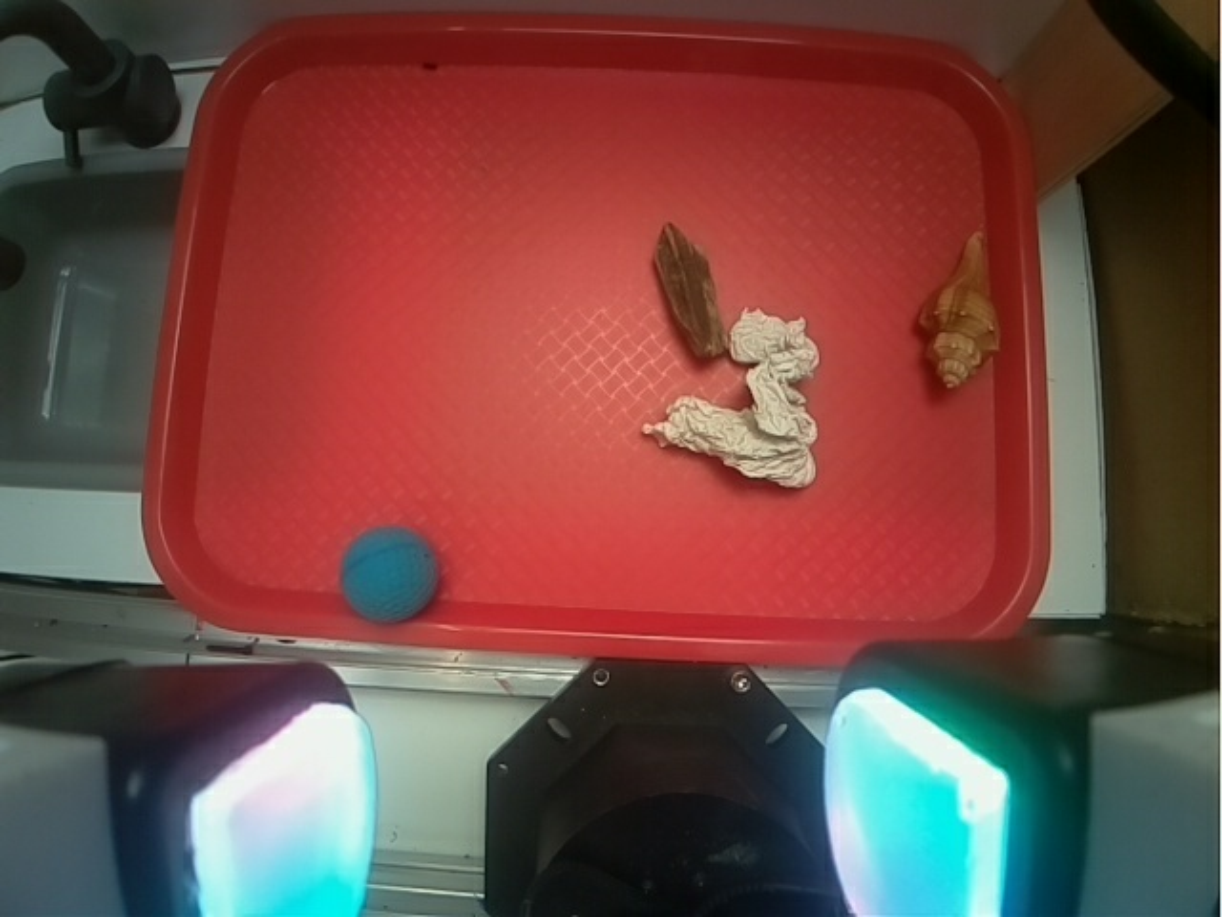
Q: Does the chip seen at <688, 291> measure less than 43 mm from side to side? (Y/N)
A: Y.
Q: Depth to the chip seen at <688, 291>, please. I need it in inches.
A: Depth: 11.3 in.
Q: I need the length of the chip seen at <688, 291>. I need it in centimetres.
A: I make the chip seen at <688, 291> about 6.7 cm.
